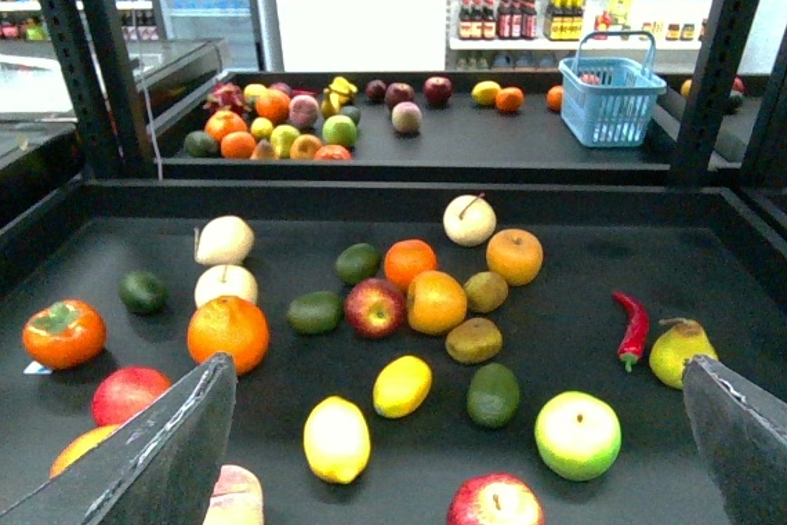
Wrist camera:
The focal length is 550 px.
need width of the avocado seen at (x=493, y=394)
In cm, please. ~5.7 cm
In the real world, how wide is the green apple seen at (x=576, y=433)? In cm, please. ~8.5 cm
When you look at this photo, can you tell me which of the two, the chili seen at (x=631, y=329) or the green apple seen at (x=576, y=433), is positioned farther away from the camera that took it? the chili
